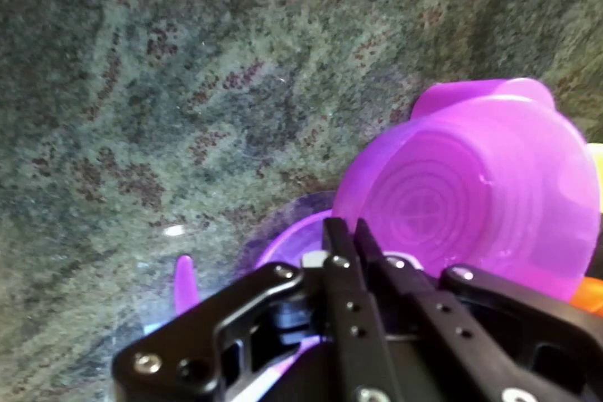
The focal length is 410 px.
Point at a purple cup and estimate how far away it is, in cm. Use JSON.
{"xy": [469, 186], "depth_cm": 20.7}
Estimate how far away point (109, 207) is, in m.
0.312
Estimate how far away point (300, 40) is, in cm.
30.9
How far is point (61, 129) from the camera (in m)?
0.285
